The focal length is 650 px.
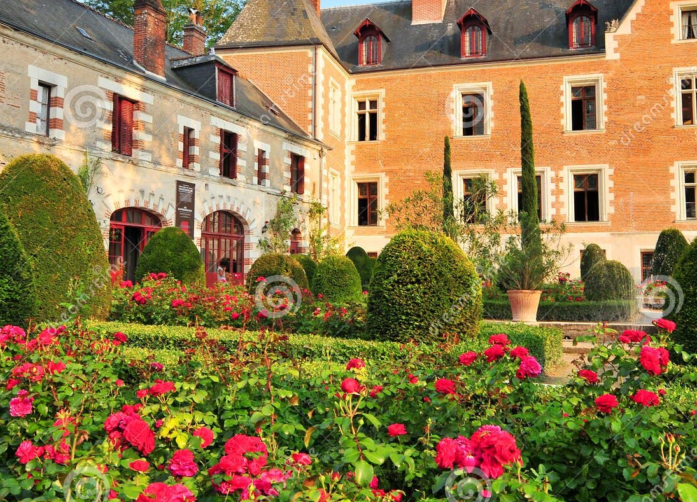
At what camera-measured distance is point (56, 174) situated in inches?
355

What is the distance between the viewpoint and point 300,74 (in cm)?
2359

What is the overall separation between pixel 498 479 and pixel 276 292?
9.55 metres

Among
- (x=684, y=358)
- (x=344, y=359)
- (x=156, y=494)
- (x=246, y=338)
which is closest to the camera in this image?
(x=156, y=494)

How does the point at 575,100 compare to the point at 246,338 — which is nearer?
the point at 246,338

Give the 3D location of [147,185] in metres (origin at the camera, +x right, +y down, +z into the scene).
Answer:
(-5.16, -1.70, 16.80)

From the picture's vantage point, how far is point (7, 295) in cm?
670

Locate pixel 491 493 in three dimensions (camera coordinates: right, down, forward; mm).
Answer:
(505, 854, 2318)

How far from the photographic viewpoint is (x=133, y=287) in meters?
11.5

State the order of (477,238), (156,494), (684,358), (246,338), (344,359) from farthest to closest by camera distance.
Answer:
(477,238) → (344,359) → (246,338) → (684,358) → (156,494)

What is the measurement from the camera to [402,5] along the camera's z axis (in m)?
26.8

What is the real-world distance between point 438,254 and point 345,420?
5.38 metres

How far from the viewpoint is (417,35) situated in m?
25.6

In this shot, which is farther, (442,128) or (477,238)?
(442,128)

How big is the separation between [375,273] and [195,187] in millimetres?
11406

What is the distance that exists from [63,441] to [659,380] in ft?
9.70

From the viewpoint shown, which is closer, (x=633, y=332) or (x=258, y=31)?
(x=633, y=332)

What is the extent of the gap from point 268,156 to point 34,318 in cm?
1481

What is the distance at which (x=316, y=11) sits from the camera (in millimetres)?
26717

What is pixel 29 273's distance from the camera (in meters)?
6.94

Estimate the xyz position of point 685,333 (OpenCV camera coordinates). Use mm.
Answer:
(3337, 817, 6333)

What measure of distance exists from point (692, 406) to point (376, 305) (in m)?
4.59

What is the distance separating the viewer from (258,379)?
152 inches
